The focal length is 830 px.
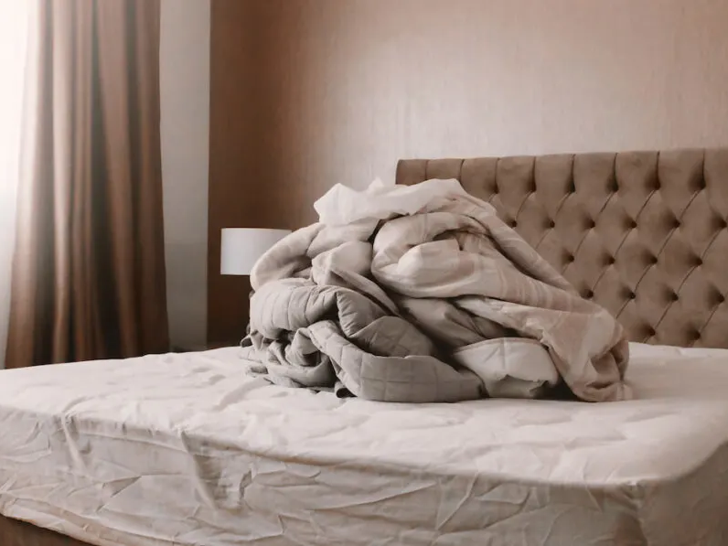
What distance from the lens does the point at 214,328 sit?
12.3 feet

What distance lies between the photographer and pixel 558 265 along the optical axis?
2806mm

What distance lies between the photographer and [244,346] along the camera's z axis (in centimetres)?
232

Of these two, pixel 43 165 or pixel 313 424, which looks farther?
pixel 43 165

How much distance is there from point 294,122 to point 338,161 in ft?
1.06

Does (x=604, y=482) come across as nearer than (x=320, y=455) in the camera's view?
Yes

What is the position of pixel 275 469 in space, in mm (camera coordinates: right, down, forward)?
(-125, 279, 1178)

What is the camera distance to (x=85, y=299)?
10.2 ft

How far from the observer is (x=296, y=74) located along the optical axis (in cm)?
369

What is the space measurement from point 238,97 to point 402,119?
2.86 ft

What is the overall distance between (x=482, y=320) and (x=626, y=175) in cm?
133

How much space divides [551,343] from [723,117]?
4.95 feet

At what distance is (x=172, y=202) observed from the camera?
360 cm

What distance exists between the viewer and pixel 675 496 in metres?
0.99

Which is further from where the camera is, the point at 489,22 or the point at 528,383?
the point at 489,22

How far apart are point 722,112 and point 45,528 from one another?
228 centimetres

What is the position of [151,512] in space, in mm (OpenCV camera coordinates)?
(-332, 374, 1302)

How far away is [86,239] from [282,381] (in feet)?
5.56

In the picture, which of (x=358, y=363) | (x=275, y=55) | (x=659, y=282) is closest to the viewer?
(x=358, y=363)

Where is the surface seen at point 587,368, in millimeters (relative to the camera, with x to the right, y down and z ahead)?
(419, 178, 1532)

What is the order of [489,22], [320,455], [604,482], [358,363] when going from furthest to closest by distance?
1. [489,22]
2. [358,363]
3. [320,455]
4. [604,482]

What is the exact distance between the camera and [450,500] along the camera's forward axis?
1041 mm

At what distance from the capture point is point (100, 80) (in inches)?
127
